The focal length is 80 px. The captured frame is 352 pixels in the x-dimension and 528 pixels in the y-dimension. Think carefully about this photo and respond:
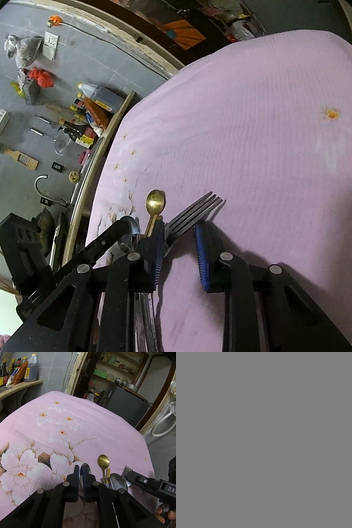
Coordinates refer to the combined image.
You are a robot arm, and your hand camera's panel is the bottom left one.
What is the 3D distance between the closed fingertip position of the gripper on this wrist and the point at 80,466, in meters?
0.009

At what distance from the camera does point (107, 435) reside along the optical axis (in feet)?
0.702

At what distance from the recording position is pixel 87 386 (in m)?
1.204

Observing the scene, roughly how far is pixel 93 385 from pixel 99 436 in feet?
5.759

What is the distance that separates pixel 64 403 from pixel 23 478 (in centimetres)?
22.1

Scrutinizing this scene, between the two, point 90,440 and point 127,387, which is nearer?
point 90,440

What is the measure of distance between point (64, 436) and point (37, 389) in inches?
25.27

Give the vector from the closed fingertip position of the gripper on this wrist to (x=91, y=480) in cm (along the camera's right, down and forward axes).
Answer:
(1.6, 0.0, -4.2)

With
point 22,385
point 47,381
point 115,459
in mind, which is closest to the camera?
point 115,459

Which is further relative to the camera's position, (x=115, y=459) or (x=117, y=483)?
(x=115, y=459)

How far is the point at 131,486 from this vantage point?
0.466 feet

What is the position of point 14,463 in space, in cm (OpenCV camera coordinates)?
(-11.8, 3.7, 9.1)

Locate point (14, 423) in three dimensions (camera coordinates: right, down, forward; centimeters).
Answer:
(-16.3, -4.1, 13.2)

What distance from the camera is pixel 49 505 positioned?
44 millimetres

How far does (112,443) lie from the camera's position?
0.670 feet

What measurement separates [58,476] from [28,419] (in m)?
0.147

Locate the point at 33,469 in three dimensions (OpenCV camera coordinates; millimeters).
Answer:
(-82, 44, 102)

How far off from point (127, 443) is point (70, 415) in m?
0.184

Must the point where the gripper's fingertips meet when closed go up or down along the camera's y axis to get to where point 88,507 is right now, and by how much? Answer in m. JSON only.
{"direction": "down", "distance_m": 0.055}

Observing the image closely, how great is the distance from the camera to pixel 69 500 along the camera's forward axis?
61 mm

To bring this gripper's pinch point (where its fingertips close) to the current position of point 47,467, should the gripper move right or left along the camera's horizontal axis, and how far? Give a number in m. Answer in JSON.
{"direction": "left", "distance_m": 0.050}

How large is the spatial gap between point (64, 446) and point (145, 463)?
0.807ft

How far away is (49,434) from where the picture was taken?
0.498 feet

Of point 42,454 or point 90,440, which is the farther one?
point 90,440

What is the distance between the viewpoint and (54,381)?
46.4 cm

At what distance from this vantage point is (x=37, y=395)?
1.747 ft

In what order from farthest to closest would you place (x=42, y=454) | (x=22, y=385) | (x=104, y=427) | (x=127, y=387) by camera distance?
(x=127, y=387) → (x=22, y=385) → (x=104, y=427) → (x=42, y=454)
